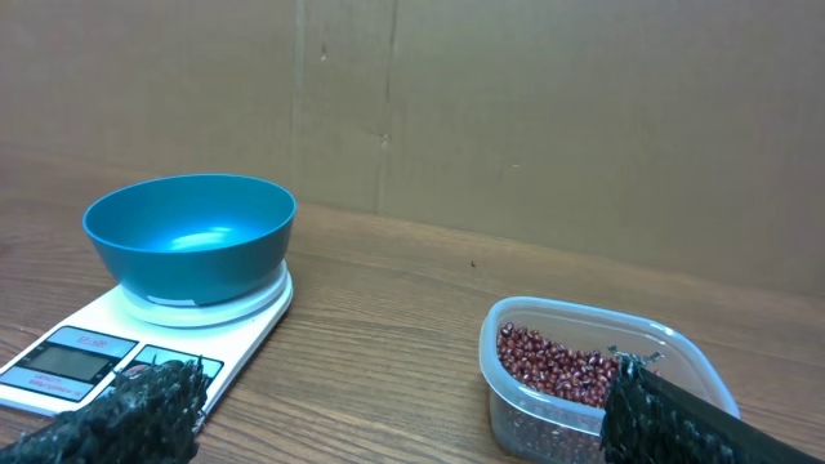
the white scale at x=126, y=333 from gripper fingertips = 32.5 cm.
the blue bowl at x=187, y=232 from gripper fingertips = 40.4 cm.
